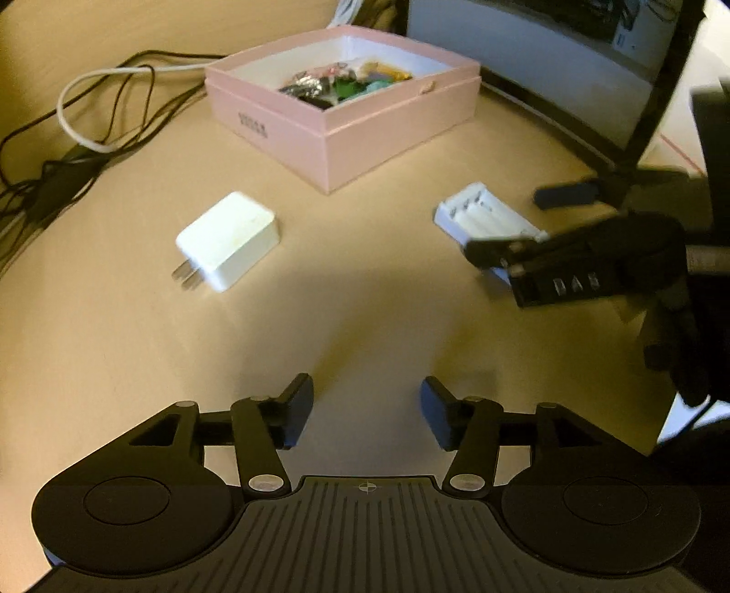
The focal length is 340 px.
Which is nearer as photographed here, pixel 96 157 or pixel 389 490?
pixel 389 490

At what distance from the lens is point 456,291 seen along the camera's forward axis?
0.19m

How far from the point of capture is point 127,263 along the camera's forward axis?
203 mm

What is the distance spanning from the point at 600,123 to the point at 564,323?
24.1 centimetres

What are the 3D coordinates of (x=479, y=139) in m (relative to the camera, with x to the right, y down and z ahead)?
(0.109, -0.155, 0.287)

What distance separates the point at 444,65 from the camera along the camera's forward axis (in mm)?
288

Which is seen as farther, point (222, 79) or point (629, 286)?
point (222, 79)

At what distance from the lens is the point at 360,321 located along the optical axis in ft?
0.60

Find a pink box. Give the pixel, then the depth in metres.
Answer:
(392, 132), 0.246 metres

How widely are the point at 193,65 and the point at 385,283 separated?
1.211 feet

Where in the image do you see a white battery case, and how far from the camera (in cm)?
(483,219), 20.9 cm

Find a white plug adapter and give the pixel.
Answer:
[226, 241]

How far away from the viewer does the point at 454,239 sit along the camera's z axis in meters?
0.21

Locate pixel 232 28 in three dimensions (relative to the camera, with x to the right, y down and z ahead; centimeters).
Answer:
(-16.9, -34.9, 30.5)

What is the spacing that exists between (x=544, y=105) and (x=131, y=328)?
43.4 centimetres

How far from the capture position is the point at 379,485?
0.199 feet

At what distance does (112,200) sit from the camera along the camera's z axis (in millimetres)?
244

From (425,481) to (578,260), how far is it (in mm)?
97

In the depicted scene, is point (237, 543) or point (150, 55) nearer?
point (237, 543)

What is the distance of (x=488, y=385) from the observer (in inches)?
6.45
